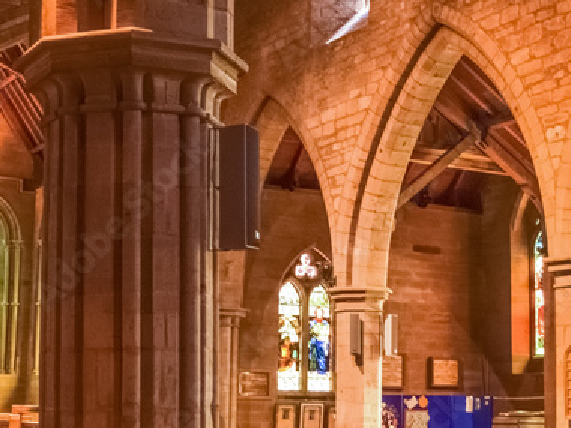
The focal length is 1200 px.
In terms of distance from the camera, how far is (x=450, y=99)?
19.7 m

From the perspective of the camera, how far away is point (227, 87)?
6.15m

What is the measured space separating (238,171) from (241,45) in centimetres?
1304

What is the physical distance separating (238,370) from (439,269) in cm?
501

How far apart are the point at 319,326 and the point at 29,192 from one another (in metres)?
6.22

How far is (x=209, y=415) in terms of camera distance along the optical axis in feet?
19.0

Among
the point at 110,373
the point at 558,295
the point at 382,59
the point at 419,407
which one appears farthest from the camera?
the point at 419,407

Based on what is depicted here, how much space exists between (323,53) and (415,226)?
25.4ft

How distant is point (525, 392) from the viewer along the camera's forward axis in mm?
23337

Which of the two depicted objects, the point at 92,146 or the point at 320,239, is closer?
the point at 92,146

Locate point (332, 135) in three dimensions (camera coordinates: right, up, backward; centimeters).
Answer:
(65, 107, -1654)

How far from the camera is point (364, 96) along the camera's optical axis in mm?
15862

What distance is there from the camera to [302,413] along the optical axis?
2198 cm

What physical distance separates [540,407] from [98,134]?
18751 mm

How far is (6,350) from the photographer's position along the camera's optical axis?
22.6 metres

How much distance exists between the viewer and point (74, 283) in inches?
225

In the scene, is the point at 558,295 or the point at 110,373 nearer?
the point at 110,373

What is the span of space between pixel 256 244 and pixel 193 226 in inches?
13.4

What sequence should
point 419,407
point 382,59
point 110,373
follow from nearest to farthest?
point 110,373 → point 382,59 → point 419,407

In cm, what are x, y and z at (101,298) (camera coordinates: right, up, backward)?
(-87, -40, -567)

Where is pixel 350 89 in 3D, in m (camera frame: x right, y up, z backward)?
(0.87, 1.67, -16.16)

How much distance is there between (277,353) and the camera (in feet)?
72.7

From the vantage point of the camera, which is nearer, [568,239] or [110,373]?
[110,373]
